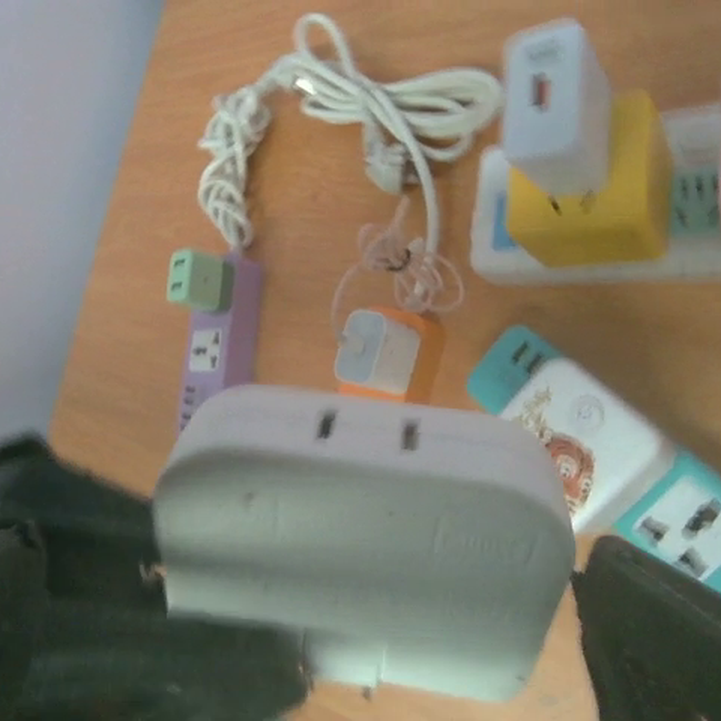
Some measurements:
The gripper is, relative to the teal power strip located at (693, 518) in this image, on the left.
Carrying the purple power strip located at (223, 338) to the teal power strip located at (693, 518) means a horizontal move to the right in the frame.
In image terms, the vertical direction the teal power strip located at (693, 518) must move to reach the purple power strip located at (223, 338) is up.
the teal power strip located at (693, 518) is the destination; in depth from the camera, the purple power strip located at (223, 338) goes closer
